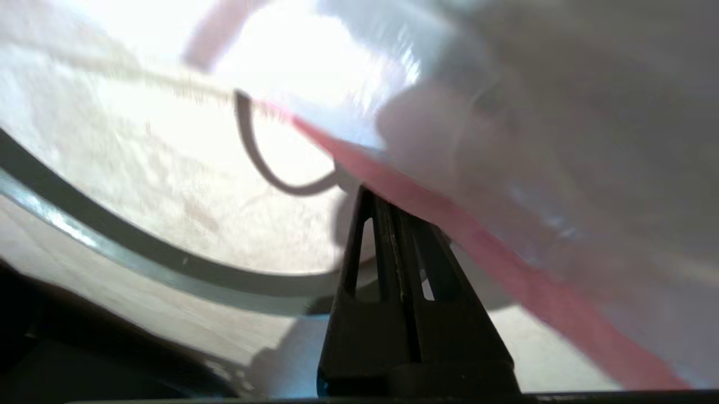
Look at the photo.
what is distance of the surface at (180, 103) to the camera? 14.0 cm
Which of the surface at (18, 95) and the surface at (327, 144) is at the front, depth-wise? the surface at (327, 144)
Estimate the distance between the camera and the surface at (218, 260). 21.9 cm
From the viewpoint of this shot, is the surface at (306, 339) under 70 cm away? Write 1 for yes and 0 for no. 1
